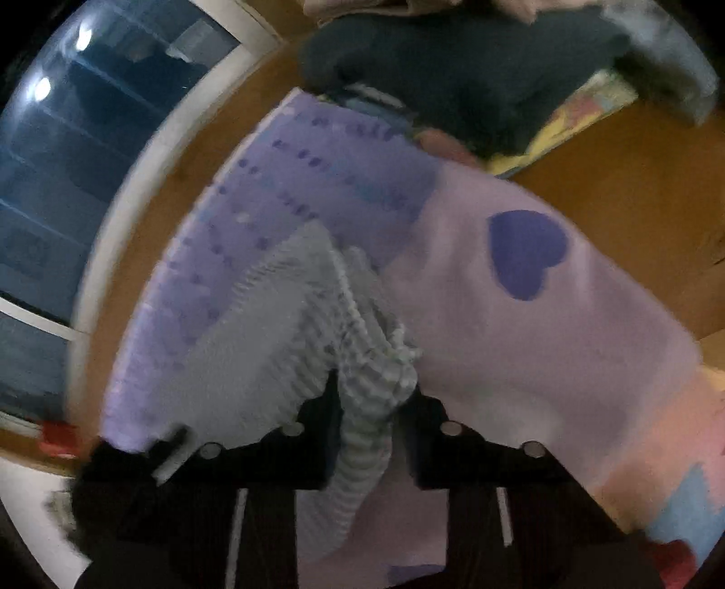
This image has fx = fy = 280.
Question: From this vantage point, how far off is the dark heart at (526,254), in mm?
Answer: About 121 mm

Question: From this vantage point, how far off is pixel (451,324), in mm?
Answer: About 131 mm

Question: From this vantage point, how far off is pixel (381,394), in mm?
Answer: About 96 mm

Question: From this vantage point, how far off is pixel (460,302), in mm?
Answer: About 132 mm

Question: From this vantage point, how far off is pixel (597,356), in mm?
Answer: About 92 mm

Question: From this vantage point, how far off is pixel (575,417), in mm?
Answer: About 91 mm

